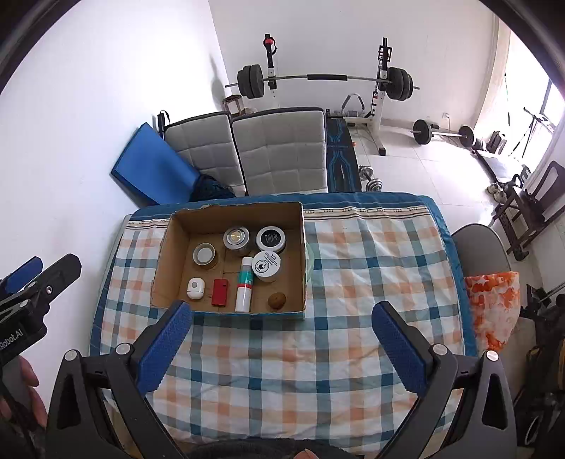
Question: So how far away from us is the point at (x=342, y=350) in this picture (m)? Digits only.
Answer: 0.403

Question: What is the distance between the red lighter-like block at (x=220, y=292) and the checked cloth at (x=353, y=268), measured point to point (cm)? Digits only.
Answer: 32.3

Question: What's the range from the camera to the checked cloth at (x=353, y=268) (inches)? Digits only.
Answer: 19.6

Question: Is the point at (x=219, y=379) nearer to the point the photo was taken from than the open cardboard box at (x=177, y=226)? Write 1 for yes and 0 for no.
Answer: 1

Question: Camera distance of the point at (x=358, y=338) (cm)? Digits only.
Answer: 41.1

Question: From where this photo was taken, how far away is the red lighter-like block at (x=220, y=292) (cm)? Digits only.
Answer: 49.3

